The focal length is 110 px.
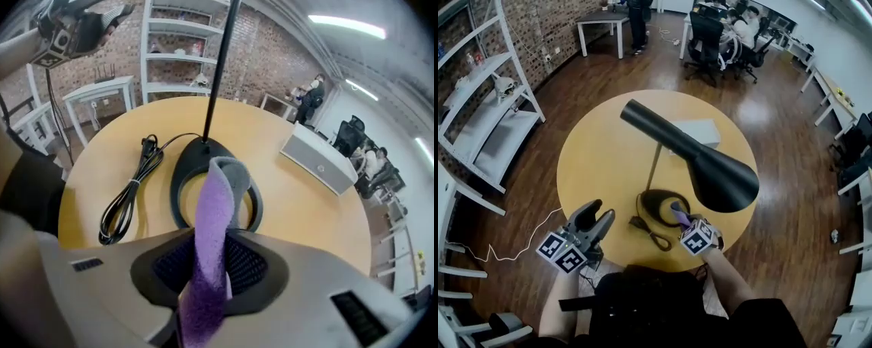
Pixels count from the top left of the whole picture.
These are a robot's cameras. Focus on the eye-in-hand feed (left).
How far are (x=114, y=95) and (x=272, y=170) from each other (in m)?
2.396

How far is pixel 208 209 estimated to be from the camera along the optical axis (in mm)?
93

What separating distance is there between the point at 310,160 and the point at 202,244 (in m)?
0.355

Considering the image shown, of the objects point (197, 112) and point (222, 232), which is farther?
point (197, 112)

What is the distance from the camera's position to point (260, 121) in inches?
19.13

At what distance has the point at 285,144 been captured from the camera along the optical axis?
1.018 feet

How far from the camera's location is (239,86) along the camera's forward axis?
2.065 m

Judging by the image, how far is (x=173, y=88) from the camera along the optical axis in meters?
1.202

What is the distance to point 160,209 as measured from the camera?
0.455 ft

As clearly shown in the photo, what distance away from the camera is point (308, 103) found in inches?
65.37

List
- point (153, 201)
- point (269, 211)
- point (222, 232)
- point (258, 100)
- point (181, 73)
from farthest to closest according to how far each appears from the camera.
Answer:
point (258, 100), point (181, 73), point (269, 211), point (153, 201), point (222, 232)

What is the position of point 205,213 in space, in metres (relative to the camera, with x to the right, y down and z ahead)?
(-0.009, 0.033, 0.092)

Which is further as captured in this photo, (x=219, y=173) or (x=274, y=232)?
(x=274, y=232)

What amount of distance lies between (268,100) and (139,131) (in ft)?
10.771

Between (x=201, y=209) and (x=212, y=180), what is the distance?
27mm

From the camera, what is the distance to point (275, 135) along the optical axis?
418 millimetres

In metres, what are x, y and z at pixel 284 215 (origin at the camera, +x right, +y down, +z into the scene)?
(0.124, 0.075, 0.189)
